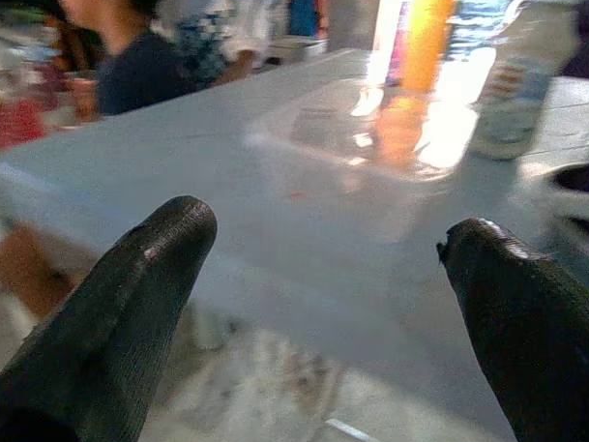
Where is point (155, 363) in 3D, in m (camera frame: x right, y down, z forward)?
(-0.026, 0.027, 0.073)

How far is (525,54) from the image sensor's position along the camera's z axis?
30.5 cm

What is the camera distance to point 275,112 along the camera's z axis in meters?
0.408

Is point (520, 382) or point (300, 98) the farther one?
point (300, 98)

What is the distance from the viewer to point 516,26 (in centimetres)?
30.7

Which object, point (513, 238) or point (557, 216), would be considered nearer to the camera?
point (513, 238)

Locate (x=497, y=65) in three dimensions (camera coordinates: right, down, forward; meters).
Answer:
(0.166, -0.127, 0.321)

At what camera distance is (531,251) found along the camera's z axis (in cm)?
7.9

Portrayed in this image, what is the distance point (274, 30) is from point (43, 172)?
0.810 metres

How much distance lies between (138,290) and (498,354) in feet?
0.228

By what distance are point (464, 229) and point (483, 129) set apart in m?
0.283

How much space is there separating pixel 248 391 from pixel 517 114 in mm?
869

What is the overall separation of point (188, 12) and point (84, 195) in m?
0.884

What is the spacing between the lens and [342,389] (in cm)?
101.2

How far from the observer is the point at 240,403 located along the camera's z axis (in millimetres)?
940

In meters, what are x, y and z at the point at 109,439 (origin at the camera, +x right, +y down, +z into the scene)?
(-0.028, 0.034, 0.060)

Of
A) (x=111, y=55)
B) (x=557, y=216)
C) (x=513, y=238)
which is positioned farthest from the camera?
(x=111, y=55)

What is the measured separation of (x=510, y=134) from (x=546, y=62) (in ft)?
0.196

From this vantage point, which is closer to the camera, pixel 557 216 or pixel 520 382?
pixel 520 382

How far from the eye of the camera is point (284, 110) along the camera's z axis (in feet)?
1.377

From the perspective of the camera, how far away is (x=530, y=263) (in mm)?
75

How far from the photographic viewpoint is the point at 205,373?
99.9 centimetres

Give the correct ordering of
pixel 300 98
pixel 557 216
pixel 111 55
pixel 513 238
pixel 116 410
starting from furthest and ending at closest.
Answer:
pixel 111 55 → pixel 300 98 → pixel 557 216 → pixel 513 238 → pixel 116 410
